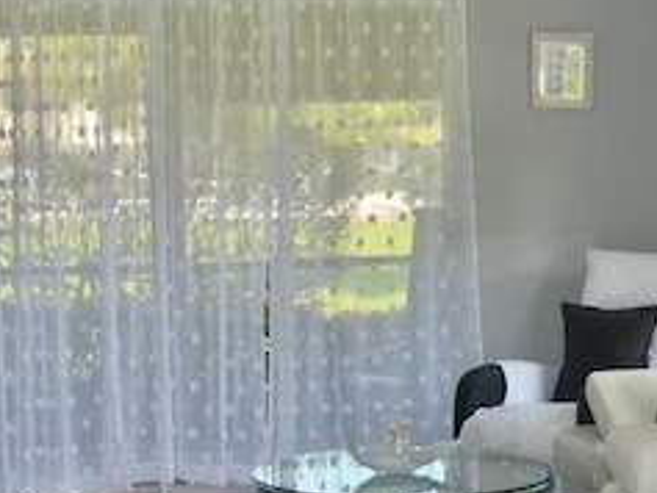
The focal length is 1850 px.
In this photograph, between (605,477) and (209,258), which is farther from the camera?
(209,258)

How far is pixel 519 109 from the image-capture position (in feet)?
25.1

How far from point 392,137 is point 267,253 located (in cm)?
69

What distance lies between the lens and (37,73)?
7.19 meters

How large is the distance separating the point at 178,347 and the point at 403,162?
117 centimetres

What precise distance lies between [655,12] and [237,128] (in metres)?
1.84

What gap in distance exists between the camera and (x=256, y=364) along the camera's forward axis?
292 inches

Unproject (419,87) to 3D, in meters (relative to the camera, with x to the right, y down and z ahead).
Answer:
(0.37, -0.64, 7.49)

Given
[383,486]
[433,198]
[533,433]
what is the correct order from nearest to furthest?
[383,486] → [533,433] → [433,198]

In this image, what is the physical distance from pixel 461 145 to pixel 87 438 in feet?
6.20

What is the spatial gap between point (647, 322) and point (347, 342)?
1.30 meters

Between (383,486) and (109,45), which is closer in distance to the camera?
(383,486)

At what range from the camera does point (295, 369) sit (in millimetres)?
7427

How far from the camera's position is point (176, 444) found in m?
7.35

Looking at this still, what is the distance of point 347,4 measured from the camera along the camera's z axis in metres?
7.42

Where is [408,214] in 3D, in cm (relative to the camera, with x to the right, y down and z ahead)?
(33, -13, 751)

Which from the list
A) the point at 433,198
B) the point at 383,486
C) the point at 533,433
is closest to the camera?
the point at 383,486

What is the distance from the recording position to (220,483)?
7.37 meters

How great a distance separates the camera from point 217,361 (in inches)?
290

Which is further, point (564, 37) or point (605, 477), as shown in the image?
point (564, 37)

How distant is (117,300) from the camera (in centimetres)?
728

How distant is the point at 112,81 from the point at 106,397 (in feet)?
4.01

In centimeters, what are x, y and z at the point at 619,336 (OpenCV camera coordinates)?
(107, 33, 678)
